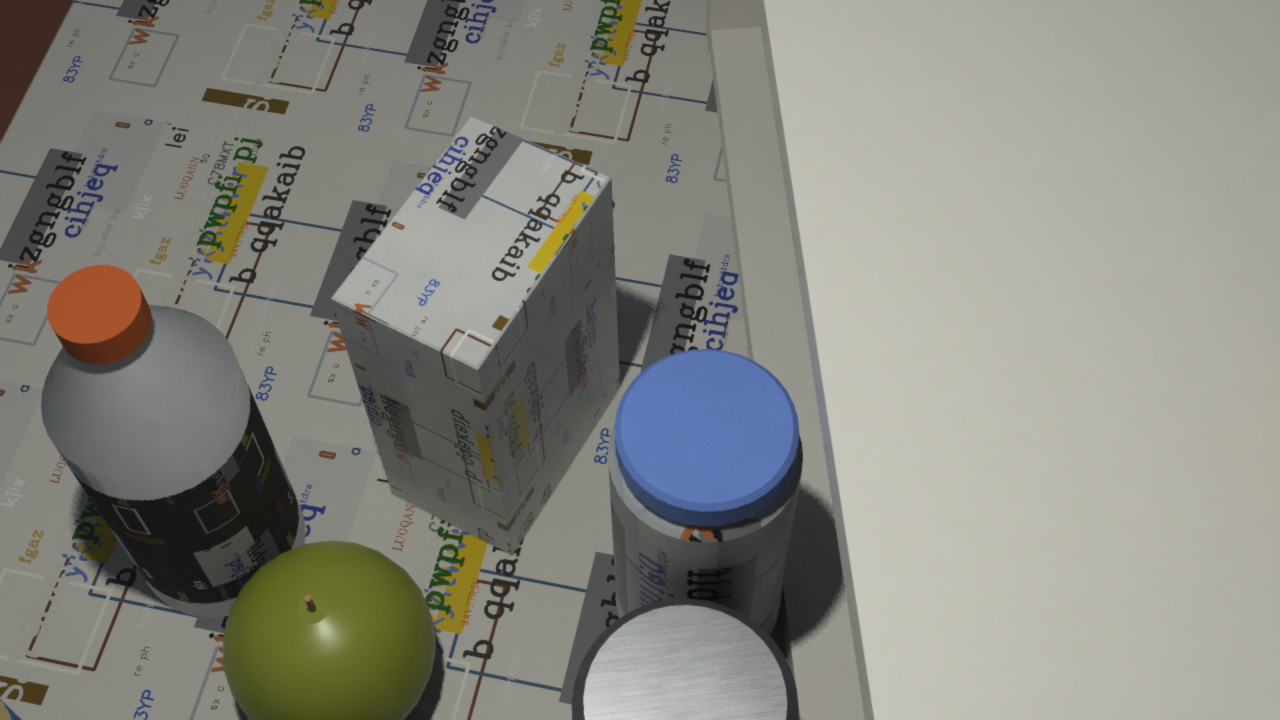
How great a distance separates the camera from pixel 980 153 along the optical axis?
1.796ft

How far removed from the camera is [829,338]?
1.677 ft

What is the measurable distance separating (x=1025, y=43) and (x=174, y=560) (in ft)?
1.188

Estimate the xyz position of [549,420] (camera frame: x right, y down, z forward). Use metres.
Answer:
(-0.035, 0.024, 0.647)

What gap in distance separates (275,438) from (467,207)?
18.1 centimetres

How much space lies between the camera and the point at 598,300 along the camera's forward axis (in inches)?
25.15

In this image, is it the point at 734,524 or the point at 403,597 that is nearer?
the point at 734,524

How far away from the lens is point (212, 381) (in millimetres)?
566

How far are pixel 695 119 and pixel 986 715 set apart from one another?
1.354ft

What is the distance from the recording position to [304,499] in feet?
2.280

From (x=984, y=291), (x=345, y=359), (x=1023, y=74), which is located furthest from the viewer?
(x=345, y=359)

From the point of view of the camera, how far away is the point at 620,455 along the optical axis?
537mm

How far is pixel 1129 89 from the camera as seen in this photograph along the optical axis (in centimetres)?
56.1

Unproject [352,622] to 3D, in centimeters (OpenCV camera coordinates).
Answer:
(-10.3, 9.4, 59.1)

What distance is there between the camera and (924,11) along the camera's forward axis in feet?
1.901

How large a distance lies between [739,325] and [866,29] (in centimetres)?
19.3

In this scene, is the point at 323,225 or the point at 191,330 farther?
the point at 323,225
